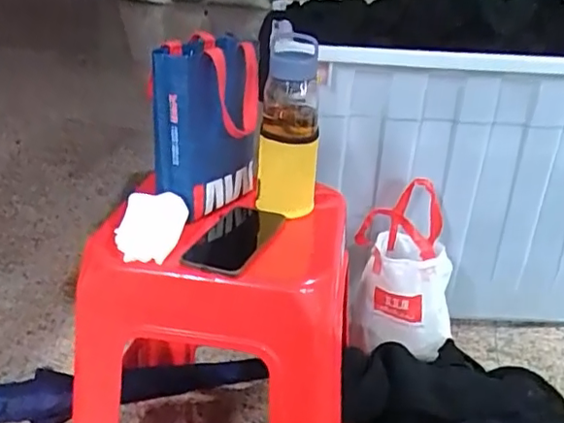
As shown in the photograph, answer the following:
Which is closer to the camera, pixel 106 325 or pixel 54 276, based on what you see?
pixel 106 325

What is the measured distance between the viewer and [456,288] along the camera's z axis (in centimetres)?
129.0

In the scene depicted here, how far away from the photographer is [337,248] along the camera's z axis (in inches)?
28.27

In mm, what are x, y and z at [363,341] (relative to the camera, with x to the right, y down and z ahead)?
(153, 243, 1092)

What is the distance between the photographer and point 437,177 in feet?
4.023

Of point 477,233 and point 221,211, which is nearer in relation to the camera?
point 221,211

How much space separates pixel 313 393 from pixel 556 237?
794 mm

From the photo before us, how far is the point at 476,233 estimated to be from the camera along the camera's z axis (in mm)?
1256

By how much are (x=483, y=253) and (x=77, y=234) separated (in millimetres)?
1053

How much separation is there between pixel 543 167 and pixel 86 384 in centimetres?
93.6

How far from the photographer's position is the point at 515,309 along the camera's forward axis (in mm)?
1309

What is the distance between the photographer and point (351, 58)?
3.454 ft

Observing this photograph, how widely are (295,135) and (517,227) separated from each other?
71.9cm

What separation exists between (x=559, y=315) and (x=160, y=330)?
39.63 inches

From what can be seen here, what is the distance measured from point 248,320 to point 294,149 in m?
0.223

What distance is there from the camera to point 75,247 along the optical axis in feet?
4.949

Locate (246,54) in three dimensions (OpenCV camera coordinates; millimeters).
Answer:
(-42, -185, 682)

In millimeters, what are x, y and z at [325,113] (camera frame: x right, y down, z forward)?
(86, -194, 1143)

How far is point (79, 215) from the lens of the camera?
5.535 ft

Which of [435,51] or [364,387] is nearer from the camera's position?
[364,387]

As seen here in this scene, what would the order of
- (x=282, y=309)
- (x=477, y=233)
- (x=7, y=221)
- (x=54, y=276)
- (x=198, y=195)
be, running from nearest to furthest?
(x=282, y=309)
(x=198, y=195)
(x=477, y=233)
(x=54, y=276)
(x=7, y=221)

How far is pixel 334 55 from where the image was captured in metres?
1.070

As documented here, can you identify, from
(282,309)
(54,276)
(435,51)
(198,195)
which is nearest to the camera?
(282,309)
